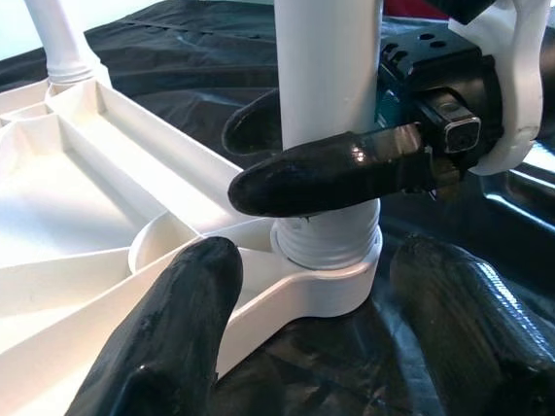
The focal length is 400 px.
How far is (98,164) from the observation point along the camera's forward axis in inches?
9.97

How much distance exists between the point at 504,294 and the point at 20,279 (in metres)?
0.186

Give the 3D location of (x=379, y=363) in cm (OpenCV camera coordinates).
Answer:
(4.3, 6.6, 16.5)

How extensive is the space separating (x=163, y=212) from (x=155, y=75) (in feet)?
0.859

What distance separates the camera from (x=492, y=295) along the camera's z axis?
0.216 feet

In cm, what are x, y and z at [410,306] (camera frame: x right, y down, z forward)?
(3.1, 2.3, 9.0)

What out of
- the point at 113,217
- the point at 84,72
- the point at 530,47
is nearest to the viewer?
the point at 530,47

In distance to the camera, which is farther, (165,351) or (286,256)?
(286,256)

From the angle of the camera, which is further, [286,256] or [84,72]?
[84,72]

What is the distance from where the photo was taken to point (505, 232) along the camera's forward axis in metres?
0.214

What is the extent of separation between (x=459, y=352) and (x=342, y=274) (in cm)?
9.4

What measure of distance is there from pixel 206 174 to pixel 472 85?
0.153 m

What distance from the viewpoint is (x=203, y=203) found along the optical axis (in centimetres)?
23.5

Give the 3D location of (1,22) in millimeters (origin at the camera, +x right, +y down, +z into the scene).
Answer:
(-322, -216, 470)

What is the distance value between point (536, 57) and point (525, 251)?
0.387 ft

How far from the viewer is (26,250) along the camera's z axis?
210 millimetres

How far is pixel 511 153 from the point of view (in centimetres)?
13.8

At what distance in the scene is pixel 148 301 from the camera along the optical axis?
71 mm

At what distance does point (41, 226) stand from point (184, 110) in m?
0.165

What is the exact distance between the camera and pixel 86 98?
0.324 meters

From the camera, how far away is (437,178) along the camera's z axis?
0.130 meters

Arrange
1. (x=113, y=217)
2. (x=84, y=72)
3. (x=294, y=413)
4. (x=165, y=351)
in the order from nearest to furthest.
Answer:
(x=165, y=351)
(x=294, y=413)
(x=113, y=217)
(x=84, y=72)

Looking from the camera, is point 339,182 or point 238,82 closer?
point 339,182
